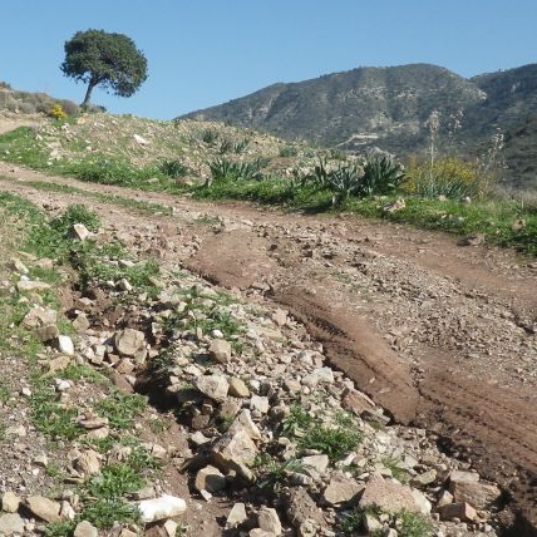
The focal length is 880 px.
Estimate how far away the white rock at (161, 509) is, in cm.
360.0
